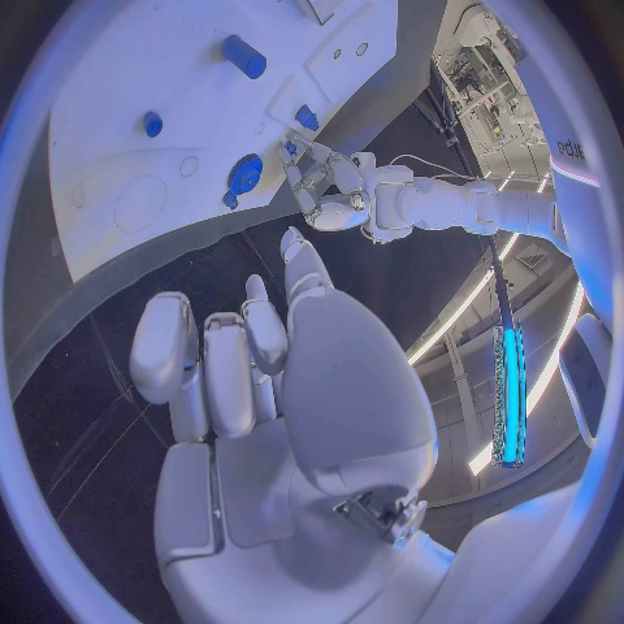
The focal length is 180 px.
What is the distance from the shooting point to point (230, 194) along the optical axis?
238 mm

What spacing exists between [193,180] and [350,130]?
41.1cm

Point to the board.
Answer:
(118, 92)

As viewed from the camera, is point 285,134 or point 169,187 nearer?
point 169,187

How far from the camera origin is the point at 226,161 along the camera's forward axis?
7.41 inches

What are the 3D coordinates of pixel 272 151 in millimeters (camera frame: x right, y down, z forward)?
(-55, -209, 240)

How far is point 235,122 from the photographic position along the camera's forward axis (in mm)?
146

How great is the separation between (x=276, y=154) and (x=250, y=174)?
0.07 meters

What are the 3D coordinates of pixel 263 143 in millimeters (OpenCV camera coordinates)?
(-63, -197, 210)

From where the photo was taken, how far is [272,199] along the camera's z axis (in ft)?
1.30

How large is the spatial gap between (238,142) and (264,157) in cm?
7.4

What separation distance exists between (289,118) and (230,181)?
11.1cm

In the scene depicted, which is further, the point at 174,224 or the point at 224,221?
the point at 224,221

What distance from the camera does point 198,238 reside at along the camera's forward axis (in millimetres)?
273

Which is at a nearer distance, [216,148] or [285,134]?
[216,148]

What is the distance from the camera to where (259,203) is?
35.9 centimetres

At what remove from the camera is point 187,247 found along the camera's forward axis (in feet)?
0.87

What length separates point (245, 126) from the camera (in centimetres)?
16.0
